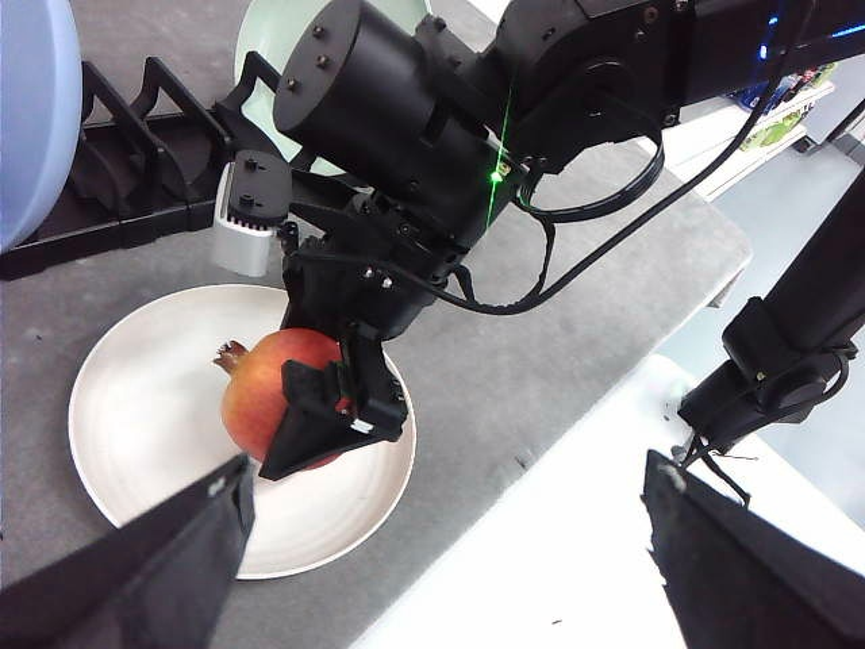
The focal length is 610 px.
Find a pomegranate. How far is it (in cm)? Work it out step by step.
Location: (264, 392)
Opposite edges: (225, 425), (299, 329)
Span in pixels = sqrt((299 - 225)**2 + (425 - 329)**2) = 121 px
Actual span ~ 6.0 cm
Distance = focal length * actual span / span in pixels = 610 * 6.0 / 121 = 30.2 cm
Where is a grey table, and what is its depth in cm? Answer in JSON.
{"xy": [541, 367], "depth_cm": 54.4}
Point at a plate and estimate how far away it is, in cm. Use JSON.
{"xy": [137, 407], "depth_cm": 36.6}
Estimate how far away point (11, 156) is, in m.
0.352
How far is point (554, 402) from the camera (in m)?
0.522
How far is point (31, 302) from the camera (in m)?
0.389
